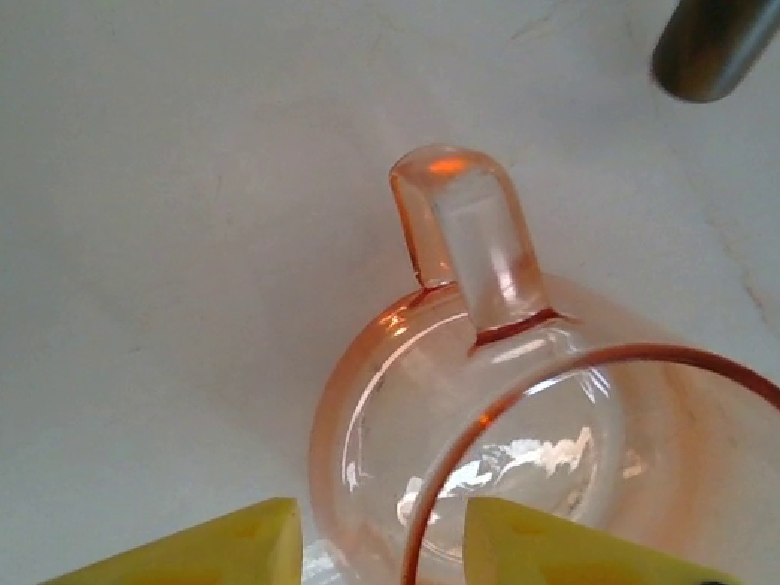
Query: fingers to the orange cup at pixel column 492, row 445 how far
Give it in cm.
Result: 8.6
